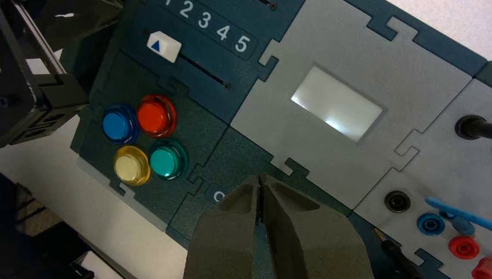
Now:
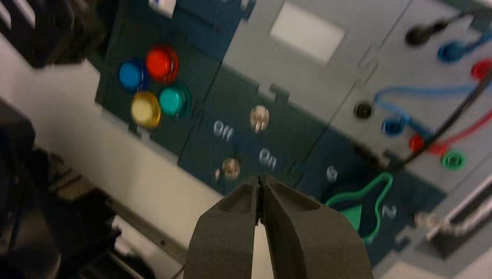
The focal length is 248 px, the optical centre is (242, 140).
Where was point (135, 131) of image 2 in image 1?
[117, 188]
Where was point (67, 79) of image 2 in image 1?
hidden
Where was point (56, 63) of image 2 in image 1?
[11, 141]
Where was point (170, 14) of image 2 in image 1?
[171, 62]
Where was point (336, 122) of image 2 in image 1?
[361, 210]
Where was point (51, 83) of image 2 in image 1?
hidden
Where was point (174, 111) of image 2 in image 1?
[167, 173]
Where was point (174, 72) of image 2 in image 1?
[170, 129]
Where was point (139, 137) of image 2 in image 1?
[121, 195]
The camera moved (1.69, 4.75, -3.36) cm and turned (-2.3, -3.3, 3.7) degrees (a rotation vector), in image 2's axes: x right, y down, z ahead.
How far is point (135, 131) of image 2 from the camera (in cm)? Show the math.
Match in image 1: (117, 188)
Lens distortion: small
With the camera's turn undone = (117, 188) rotated by (2.3, 3.3, -3.7) degrees = (138, 184)
Parallax in y = 184 - 131 = 53 px
Pixels from centre = 184 - 140 = 44 px
Depth = (focal length * move down - pixels from centre * move ahead) / parallax = (248 * 4.75 - 44 * (-3.36)) / 53 = (1178 - (-147.84)) / 53 = 1325.84 / 53 = 25.0 cm
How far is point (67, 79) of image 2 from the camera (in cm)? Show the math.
Match in image 1: hidden, so can't triangulate
Depth: about 35.9 cm
